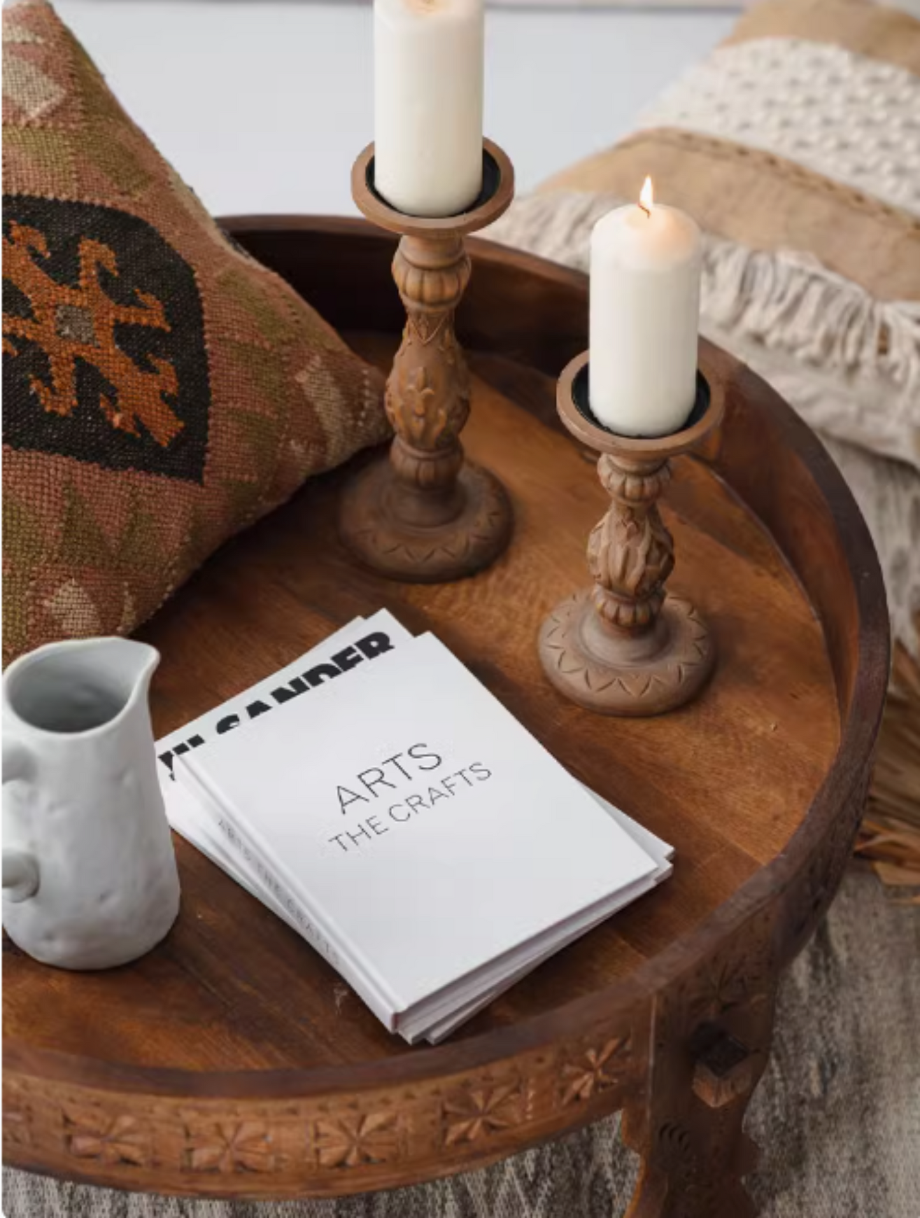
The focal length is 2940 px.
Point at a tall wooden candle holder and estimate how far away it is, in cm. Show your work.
Location: (426, 403)
Opposite edges: (423, 582), (485, 140)
Size in pixels = √((485 - 423)² + (582 - 140)²) = 446 px
True size ≈ 29.0 cm
Depth = focal length × true size / size in pixels = 2940 × 29.0 / 446 = 191.2 cm
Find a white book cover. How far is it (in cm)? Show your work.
Location: (417, 822)
Opposite edges: (216, 738), (610, 903)
Size in pixels = √((610 - 216)² + (903 - 738)²) = 427 px
True size ≈ 25.1 cm
Depth = focal length × true size / size in pixels = 2940 × 25.1 / 427 = 172.8 cm
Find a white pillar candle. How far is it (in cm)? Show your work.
Location: (645, 317)
Opposite edges: (640, 434), (647, 178)
Size in pixels = √((647 - 640)² + (434 - 178)²) = 256 px
True size ≈ 14.4 cm
Depth = focal length × true size / size in pixels = 2940 × 14.4 / 256 = 165.4 cm
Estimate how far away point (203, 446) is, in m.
1.877
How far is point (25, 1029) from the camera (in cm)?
164.4
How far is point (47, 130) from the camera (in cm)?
186.7
